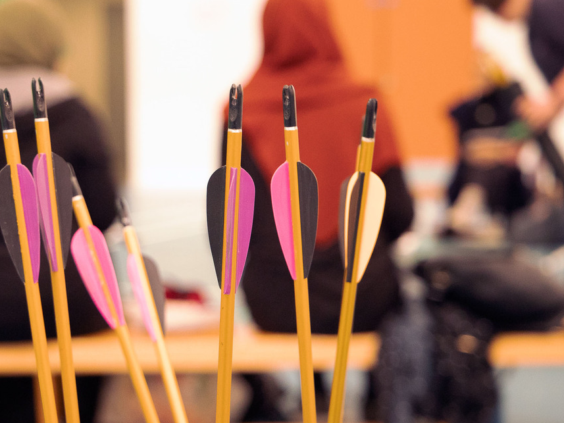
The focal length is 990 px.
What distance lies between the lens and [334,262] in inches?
85.3

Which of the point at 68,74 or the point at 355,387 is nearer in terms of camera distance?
the point at 355,387

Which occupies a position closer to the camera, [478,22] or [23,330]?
[23,330]

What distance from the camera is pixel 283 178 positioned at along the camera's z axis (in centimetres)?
69

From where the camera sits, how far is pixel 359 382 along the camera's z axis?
2.79m

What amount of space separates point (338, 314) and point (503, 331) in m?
0.38

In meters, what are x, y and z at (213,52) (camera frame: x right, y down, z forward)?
(-0.67, -1.55, 9.63)

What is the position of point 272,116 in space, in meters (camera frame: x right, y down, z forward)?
(-0.02, -0.21, 2.14)

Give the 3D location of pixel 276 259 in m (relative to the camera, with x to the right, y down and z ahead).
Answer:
(-0.01, 0.11, 2.18)

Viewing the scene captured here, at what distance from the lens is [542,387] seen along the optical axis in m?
2.76

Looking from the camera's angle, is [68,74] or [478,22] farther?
[68,74]

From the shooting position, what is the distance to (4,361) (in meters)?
2.10

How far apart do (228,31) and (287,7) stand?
7546 mm

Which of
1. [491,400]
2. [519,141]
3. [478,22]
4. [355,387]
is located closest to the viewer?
[491,400]

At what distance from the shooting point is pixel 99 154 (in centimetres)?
218

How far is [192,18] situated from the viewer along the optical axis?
961 cm

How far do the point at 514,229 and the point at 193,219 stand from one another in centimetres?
249

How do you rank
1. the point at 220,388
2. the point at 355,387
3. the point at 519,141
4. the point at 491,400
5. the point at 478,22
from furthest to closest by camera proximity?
the point at 478,22
the point at 519,141
the point at 355,387
the point at 491,400
the point at 220,388

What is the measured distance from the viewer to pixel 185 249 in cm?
547

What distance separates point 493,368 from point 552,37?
1358 mm

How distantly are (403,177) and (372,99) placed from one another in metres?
1.51

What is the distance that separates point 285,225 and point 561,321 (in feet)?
5.69

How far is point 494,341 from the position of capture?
7.13ft
